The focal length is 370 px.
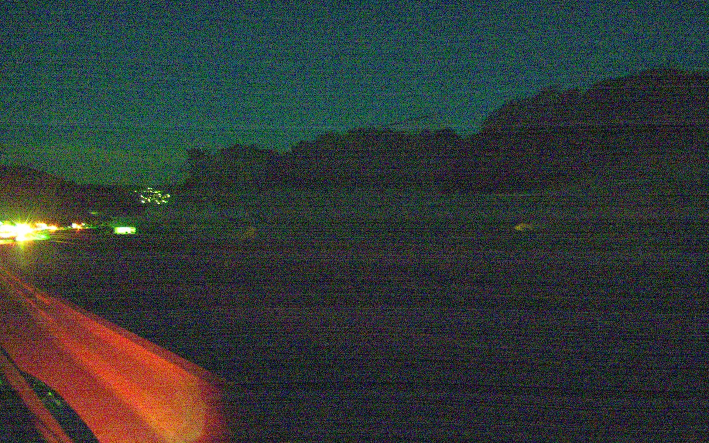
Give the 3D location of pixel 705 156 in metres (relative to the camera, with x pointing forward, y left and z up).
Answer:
(66.67, -64.44, 11.20)

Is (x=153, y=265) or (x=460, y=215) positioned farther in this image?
(x=460, y=215)

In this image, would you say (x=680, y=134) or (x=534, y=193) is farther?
(x=680, y=134)

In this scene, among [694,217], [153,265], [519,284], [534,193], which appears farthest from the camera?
[534,193]

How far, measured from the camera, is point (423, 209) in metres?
76.5

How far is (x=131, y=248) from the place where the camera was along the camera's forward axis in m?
24.9

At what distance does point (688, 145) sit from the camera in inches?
2773

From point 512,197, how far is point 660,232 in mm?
23336

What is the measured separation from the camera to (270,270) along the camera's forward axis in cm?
1216

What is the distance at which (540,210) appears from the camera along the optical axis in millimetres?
63984

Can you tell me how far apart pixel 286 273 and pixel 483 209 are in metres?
63.3

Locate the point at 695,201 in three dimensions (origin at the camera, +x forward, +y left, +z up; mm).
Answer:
(52572, -49512, 2580)

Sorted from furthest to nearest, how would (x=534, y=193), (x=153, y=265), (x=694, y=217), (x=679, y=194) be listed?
(x=534, y=193) → (x=679, y=194) → (x=694, y=217) → (x=153, y=265)

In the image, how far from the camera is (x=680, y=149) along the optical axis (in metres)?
70.4

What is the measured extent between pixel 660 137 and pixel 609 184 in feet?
85.1

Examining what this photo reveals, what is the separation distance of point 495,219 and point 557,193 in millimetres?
12906

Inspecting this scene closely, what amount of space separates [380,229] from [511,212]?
1021 inches

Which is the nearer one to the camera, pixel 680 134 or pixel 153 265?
pixel 153 265

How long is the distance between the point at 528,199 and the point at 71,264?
67786 millimetres

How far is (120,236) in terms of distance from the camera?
25961mm

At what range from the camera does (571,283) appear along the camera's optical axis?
26.8ft

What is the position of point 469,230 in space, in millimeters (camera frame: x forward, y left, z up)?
(64579, -21186, -1772)

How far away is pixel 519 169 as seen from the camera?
248 ft
